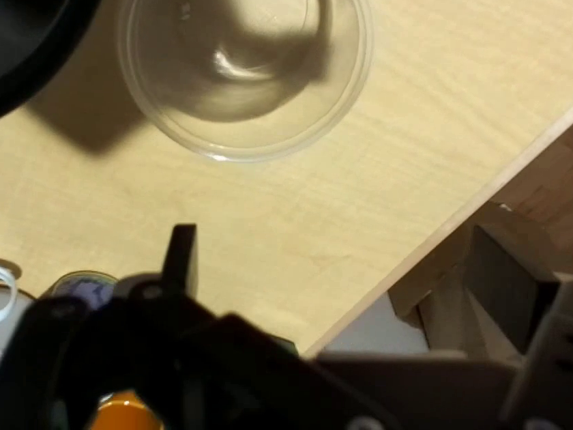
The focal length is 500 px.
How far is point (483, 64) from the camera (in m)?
0.360
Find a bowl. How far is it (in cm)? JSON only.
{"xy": [247, 24], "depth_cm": 33.5}
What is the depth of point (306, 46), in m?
0.346
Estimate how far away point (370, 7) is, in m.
0.331
